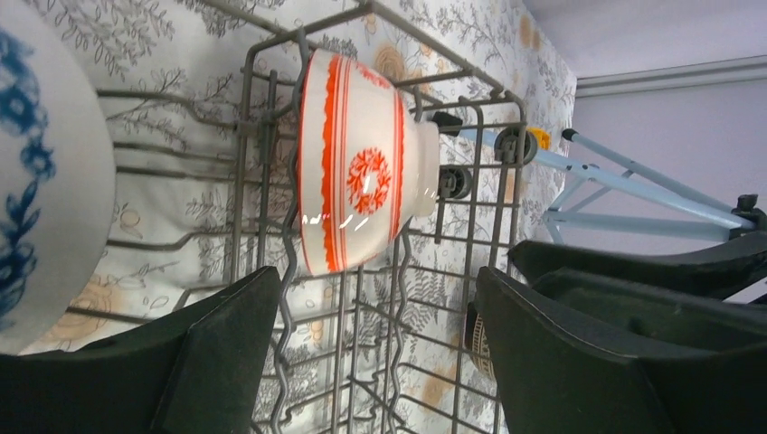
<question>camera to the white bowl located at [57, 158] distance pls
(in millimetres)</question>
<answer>About 88 millimeters from the camera.</answer>
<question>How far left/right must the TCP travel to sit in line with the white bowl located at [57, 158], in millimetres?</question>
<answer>Roughly 73 millimeters left for the white bowl located at [57, 158].</answer>
